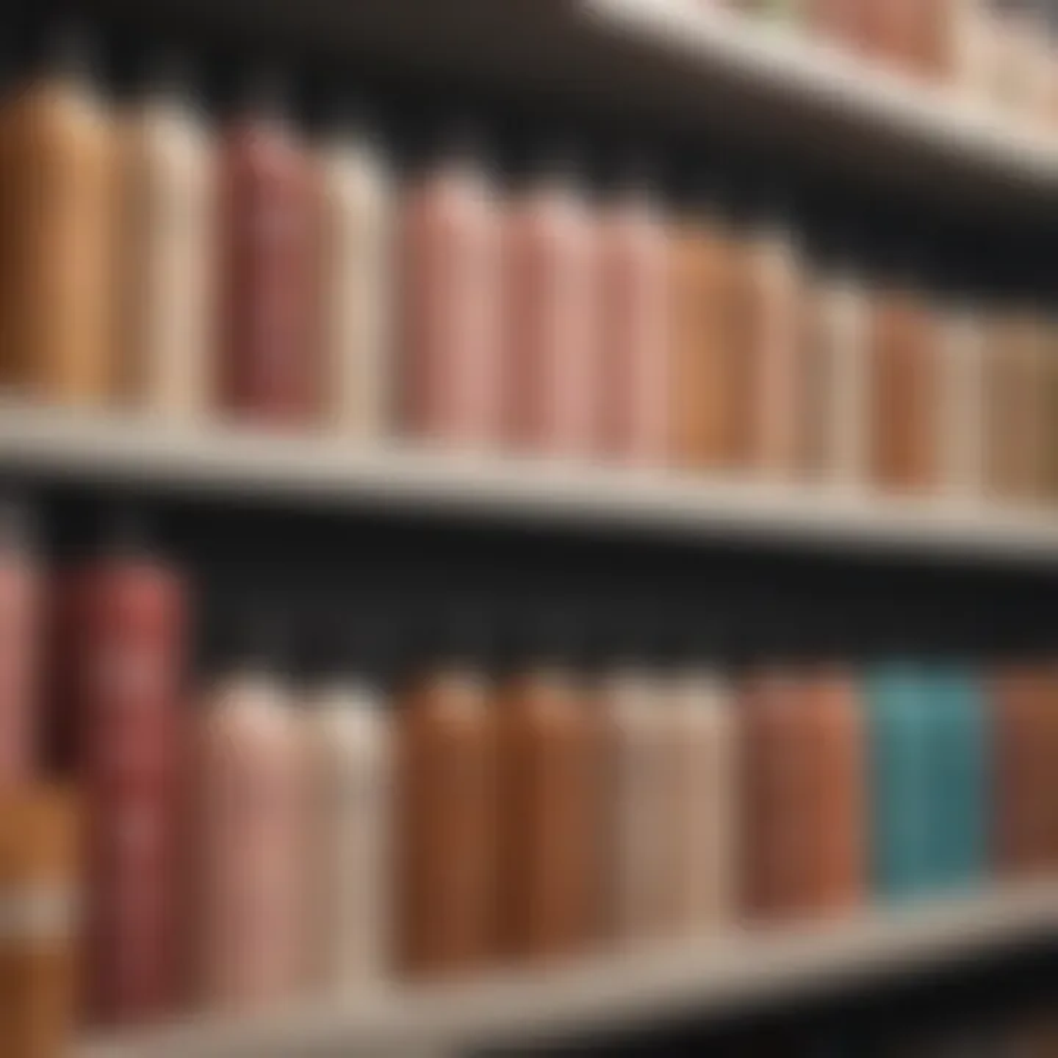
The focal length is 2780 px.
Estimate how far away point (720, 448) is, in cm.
189.5
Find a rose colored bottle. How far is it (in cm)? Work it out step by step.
Location: (125, 766)
Edge pixels: (121, 528), (134, 1017)
Apparent span = √((134 − 121)² + (1017 − 528)²) = 489 px
Physical span ≈ 27.1 cm
Distance from the camera = focal length × physical span / apparent span = 2780 × 27.1 / 489 = 154.1 cm
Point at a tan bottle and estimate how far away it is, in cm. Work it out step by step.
Location: (166, 250)
Edge pixels: (163, 59), (169, 418)
Apparent span = √((169 − 163)² + (418 − 59)²) = 359 px
Physical span ≈ 20.4 cm
Distance from the camera = focal length × physical span / apparent span = 2780 × 20.4 / 359 = 158.0 cm
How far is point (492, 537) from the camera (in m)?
1.974
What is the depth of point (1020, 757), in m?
2.106
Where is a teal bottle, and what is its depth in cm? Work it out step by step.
Location: (900, 778)
Edge pixels: (897, 660), (902, 898)
Apparent span = √((902 − 897)² + (898 − 660)²) = 238 px
Physical span ≈ 17.2 cm
Distance from the camera = focal length × physical span / apparent span = 2780 × 17.2 / 238 = 200.9 cm
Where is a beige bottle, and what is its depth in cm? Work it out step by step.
Location: (249, 839)
Edge pixels: (246, 1007), (254, 645)
Apparent span = √((254 − 246)² + (1007 − 645)²) = 362 px
Physical span ≈ 20.5 cm
Distance from the camera = focal length × physical span / apparent span = 2780 × 20.5 / 362 = 157.4 cm
